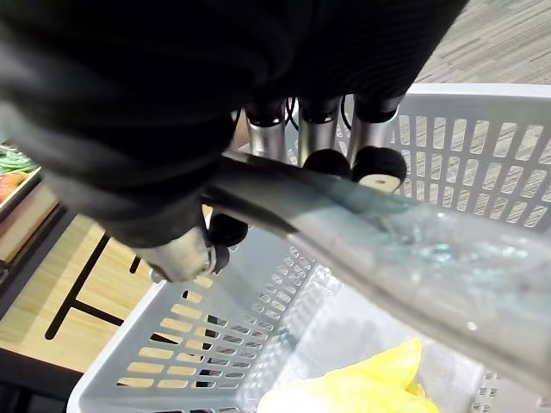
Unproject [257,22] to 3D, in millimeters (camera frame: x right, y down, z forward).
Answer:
(-2, -35, 47)

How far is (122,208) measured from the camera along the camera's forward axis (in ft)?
0.204

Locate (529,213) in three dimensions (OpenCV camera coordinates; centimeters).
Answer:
(21.9, -0.2, 21.9)

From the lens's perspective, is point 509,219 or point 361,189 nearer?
point 361,189

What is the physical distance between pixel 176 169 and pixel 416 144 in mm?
239

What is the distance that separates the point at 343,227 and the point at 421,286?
0.075 ft

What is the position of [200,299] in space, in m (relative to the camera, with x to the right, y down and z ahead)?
(-0.065, 0.078, 0.243)

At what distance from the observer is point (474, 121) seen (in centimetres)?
19.2

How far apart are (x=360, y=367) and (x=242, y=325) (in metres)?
0.126

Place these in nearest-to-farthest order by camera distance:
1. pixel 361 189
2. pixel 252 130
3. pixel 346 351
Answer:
pixel 361 189
pixel 252 130
pixel 346 351

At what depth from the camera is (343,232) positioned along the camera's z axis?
7.2 cm

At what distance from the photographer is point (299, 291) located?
0.348 m

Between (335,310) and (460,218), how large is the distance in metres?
0.290

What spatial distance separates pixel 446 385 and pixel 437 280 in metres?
0.273

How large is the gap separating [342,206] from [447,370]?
0.282m

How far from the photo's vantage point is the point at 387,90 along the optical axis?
0.280 ft

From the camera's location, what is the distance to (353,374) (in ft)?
0.746

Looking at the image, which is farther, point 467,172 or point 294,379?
point 294,379

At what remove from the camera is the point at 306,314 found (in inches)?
13.33

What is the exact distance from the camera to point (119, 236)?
0.239 feet

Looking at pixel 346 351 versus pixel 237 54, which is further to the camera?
pixel 346 351

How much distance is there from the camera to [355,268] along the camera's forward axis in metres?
0.070

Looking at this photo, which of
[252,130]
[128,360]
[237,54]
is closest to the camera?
[237,54]
